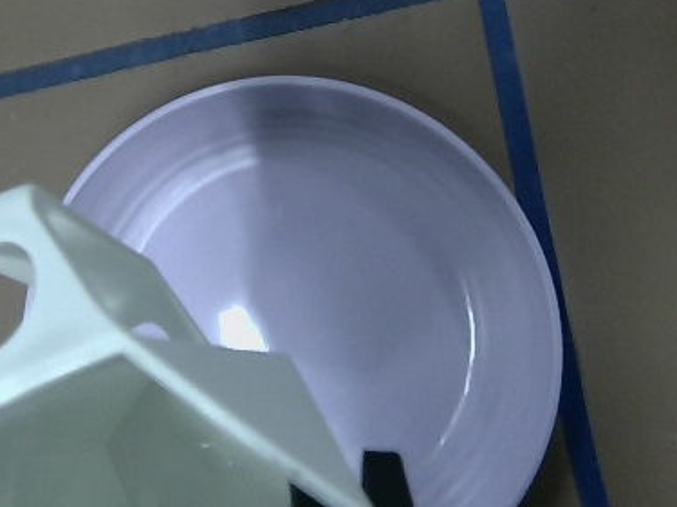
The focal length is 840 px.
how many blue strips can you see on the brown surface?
two strips

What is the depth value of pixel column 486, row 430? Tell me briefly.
About 32.0 centimeters from the camera.

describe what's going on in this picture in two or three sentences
a round, light purple dish sits on a brown surface marked with blue lines that look like tape. a white faceted cup with a loop handle is in the lower left, close to the camera and partly covering the dish. dark bits that look like gripper tips show at the bottom edge.

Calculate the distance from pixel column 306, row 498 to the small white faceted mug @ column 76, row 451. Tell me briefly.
The distance is about 5.8 centimeters.

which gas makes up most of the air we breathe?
nitrogen

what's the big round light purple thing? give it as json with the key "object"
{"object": "shallow bowl or plate"}

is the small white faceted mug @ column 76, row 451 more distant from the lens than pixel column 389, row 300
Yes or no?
no

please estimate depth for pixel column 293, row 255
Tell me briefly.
32.4 centimeters from the camera.

